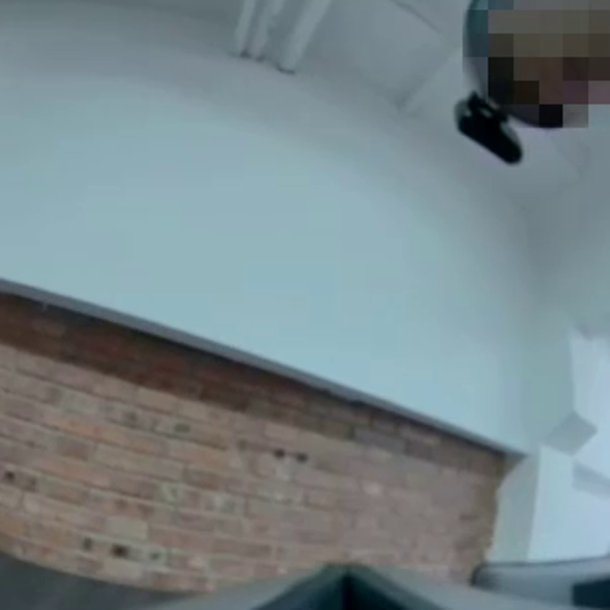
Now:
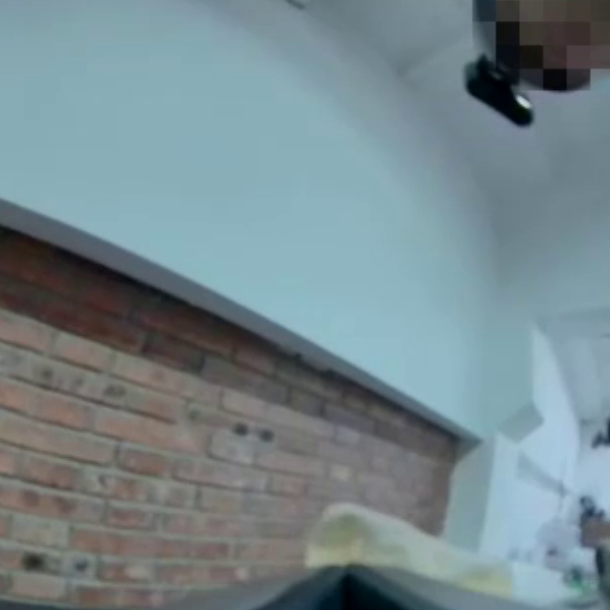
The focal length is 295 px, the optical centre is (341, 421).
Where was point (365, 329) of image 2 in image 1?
[380, 362]
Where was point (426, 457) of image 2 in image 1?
[466, 473]
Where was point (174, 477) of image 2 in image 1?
[227, 491]
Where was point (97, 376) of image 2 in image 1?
[168, 417]
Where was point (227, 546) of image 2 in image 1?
[270, 547]
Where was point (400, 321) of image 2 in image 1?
[418, 350]
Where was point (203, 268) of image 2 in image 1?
[236, 335]
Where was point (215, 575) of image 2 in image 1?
[259, 570]
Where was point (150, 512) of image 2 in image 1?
[209, 517]
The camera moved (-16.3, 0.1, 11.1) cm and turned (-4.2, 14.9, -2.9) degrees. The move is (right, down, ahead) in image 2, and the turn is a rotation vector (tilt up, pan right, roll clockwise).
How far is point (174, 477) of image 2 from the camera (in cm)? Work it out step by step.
Same point in image 1: (227, 491)
Lens distortion: too large to triangulate
Depth by eye ≈ 56.8 cm
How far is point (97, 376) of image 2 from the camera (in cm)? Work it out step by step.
Same point in image 1: (168, 417)
Lens distortion: too large to triangulate
Depth by eye ≈ 46.4 cm
